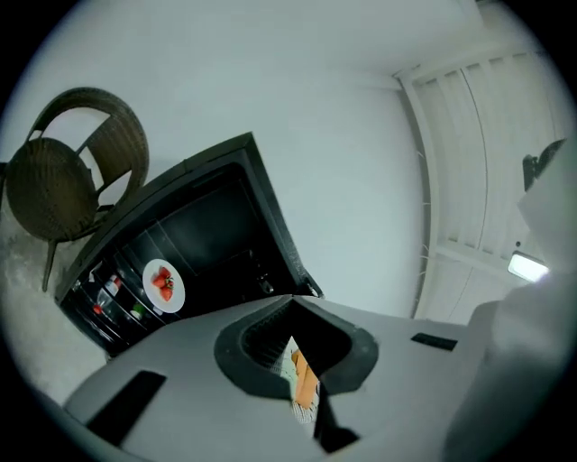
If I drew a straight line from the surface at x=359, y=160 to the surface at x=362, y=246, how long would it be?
Straight line: 66.2 centimeters.
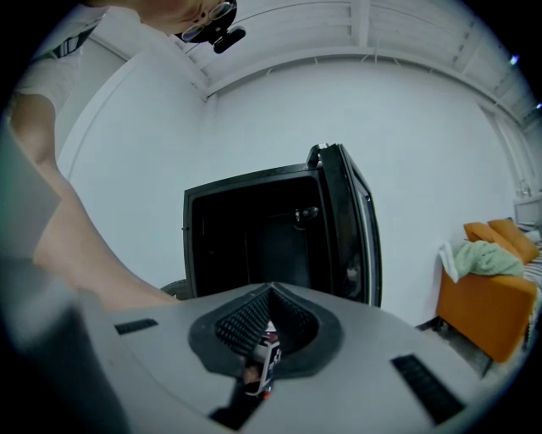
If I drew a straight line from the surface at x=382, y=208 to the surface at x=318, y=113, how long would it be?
Straight line: 87.4 centimeters.
